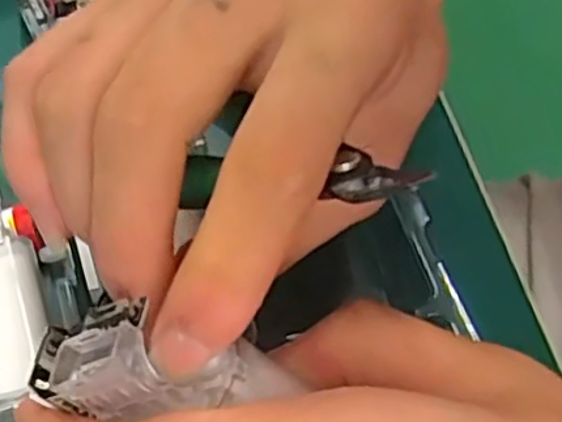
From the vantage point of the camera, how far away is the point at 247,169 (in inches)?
5.65

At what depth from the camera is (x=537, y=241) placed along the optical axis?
1.558ft

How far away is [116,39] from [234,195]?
45mm

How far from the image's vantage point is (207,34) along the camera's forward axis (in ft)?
0.515

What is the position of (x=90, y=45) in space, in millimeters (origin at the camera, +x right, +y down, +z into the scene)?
(-40, -35, 163)

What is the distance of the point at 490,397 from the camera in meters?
0.151

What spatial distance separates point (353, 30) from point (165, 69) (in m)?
0.036

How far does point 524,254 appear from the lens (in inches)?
18.61

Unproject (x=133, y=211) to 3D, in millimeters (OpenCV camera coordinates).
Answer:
(-29, 0, 153)

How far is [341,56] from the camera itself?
153 millimetres

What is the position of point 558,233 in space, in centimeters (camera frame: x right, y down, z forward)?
(15.3, 1.5, 47.3)

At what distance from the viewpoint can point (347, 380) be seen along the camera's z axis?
16.6 cm

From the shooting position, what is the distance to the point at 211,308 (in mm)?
147

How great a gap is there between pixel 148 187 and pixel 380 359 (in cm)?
6.0

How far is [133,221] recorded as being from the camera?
0.503 ft

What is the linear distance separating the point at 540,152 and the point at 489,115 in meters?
0.040

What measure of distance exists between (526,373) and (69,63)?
11.1 cm
